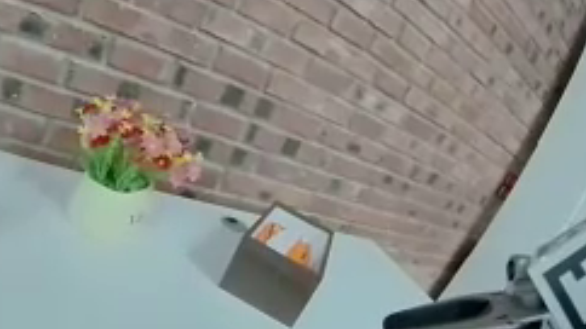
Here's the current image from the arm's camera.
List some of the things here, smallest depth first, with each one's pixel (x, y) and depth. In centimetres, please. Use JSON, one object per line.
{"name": "potted flower plant", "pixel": [129, 151], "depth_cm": 46.6}
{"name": "small cardboard box", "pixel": [277, 264], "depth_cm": 50.1}

